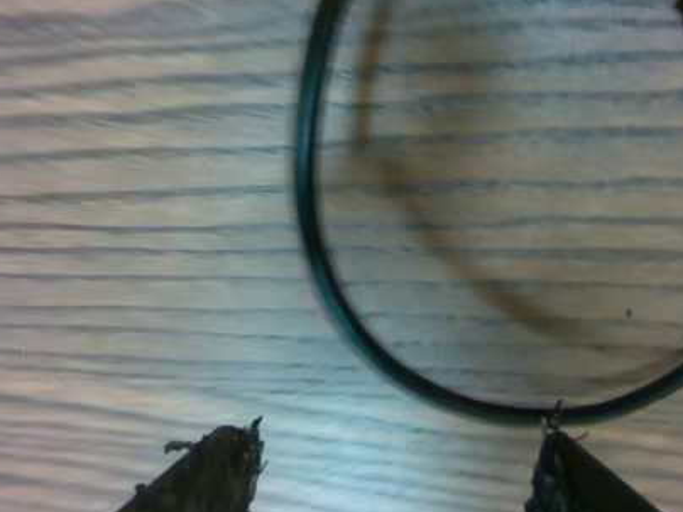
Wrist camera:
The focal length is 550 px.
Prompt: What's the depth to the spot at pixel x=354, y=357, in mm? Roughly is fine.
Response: 149

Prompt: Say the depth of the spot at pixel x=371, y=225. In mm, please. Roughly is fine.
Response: 135

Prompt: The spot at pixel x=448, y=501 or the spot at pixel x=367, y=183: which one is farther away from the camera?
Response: spot at pixel x=448, y=501

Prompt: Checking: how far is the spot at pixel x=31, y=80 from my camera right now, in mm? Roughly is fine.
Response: 135

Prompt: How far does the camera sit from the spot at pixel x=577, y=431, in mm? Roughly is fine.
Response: 148

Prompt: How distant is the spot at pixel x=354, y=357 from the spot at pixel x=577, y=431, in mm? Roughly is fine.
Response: 67

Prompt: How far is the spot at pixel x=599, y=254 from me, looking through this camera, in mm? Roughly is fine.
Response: 129

